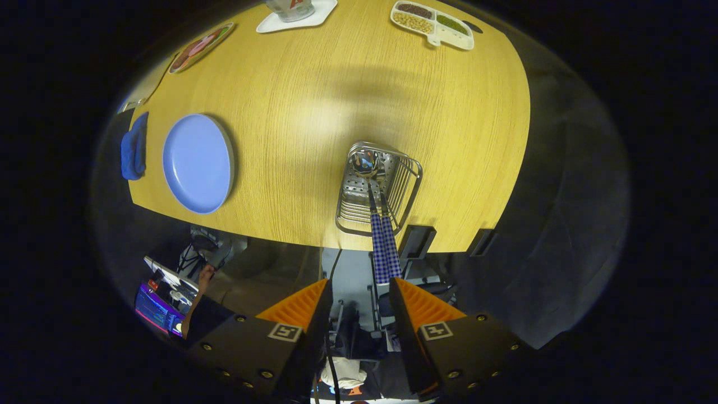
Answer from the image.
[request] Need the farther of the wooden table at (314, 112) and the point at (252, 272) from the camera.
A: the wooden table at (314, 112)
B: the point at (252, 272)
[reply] B
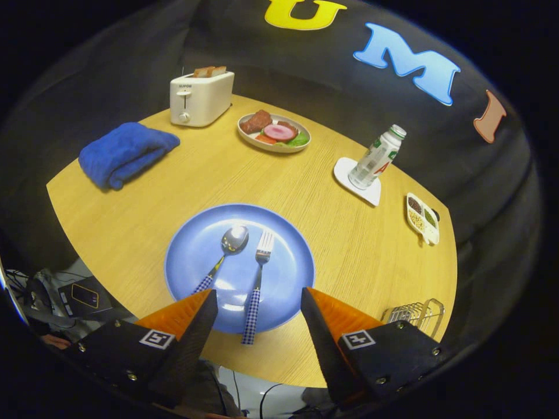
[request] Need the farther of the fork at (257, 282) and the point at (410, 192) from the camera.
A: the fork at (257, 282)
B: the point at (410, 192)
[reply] B
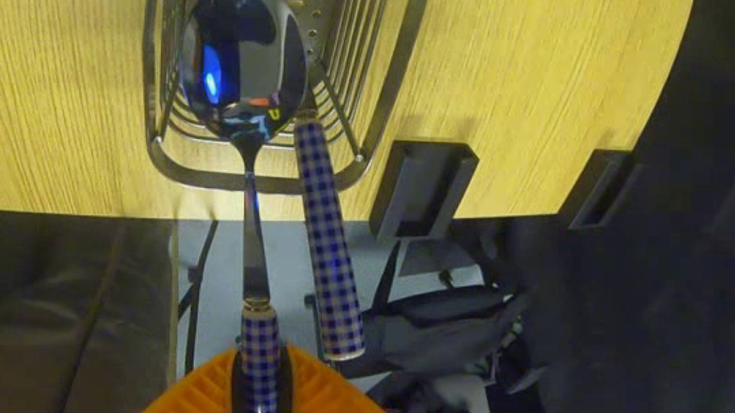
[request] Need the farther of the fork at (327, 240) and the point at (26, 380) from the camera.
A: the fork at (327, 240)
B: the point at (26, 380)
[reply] B
